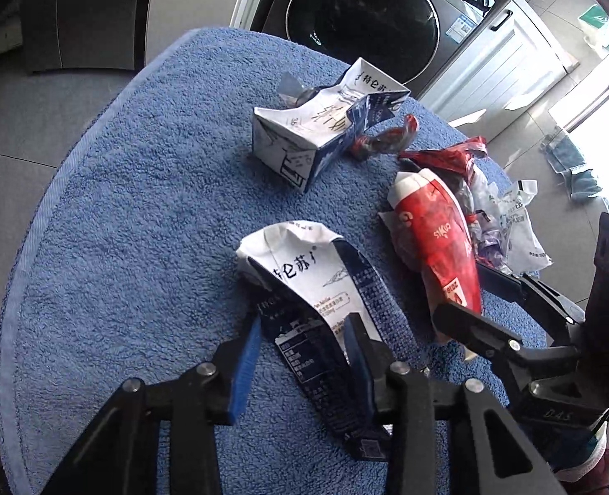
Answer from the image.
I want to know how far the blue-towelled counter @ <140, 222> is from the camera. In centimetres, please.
Roughly 12.1 cm from the viewpoint.
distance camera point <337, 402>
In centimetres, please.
That's 11.8 cm.
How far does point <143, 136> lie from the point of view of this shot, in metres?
0.140 m from the camera.
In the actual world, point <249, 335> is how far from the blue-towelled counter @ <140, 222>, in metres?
0.087 m
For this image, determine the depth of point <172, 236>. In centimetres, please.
Depth: 12.6 cm.
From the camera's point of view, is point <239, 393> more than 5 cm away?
Yes
